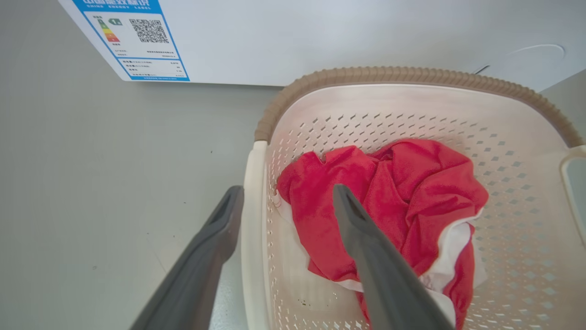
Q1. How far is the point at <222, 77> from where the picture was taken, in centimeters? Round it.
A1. 25

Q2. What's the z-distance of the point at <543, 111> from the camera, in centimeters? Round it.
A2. 19

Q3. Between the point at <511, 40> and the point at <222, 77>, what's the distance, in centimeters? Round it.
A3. 29

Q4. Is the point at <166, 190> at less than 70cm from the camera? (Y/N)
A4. Y

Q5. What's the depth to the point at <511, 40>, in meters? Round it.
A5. 0.21

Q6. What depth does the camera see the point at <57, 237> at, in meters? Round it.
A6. 0.24

